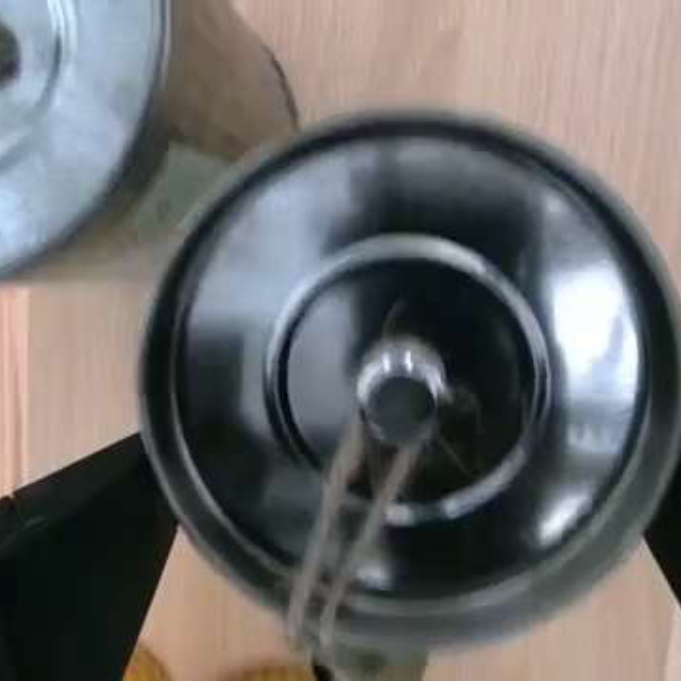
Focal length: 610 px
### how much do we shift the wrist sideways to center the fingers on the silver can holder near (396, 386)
left 5 mm

